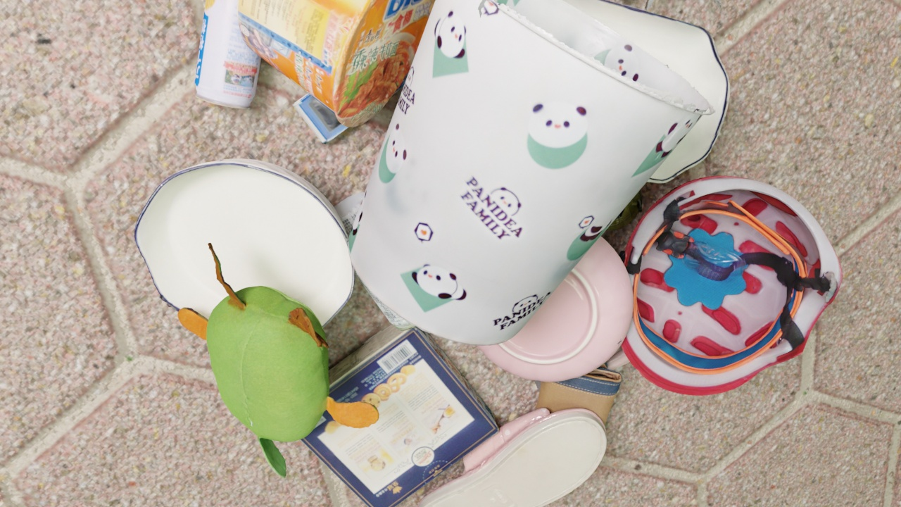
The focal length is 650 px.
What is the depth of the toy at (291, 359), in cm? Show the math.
Endpoints: (208, 243), (322, 417)
Physical size ≈ 19.6 cm
Size in the image = √((322 - 208)² + (417 - 243)²) = 208 px
Depth = focal length · physical size / size in the image = 650 · 19.6 / 208 = 61.3 cm
